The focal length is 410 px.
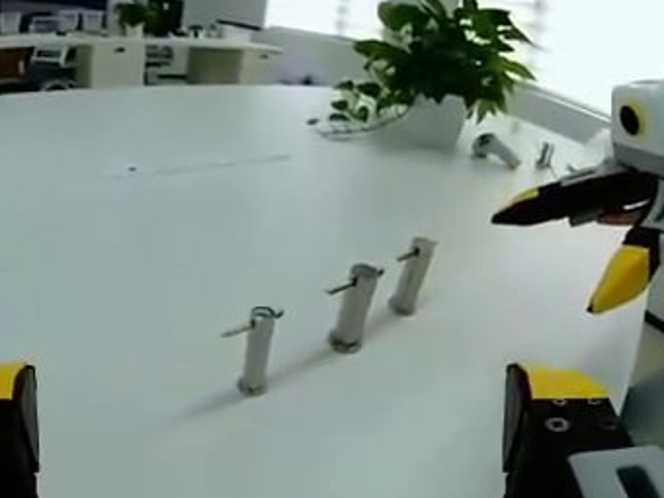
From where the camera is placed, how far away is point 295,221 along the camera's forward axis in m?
0.460

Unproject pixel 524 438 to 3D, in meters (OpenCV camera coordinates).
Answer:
(0.047, 0.046, 0.083)

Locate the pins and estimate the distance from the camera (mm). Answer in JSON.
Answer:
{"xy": [352, 307], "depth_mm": 281}

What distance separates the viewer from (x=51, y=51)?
3254 millimetres

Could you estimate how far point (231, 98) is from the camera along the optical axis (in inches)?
39.02

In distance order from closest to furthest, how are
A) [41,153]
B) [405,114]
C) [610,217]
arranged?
1. [610,217]
2. [41,153]
3. [405,114]

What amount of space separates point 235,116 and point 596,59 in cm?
213.6

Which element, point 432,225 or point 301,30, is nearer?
point 432,225

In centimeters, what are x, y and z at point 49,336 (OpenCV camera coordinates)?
(-18.7, 6.7, 22.9)

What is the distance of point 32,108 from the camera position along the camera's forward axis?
65.7 cm

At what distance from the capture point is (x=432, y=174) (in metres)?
0.717

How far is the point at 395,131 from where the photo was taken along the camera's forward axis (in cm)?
96.3

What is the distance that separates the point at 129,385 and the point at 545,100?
8.297 ft

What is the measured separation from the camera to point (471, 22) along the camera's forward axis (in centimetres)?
80.0

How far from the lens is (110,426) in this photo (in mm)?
193

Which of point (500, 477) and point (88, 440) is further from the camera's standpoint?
point (500, 477)

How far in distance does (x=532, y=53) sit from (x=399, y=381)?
2.488m

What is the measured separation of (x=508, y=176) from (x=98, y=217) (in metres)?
0.772
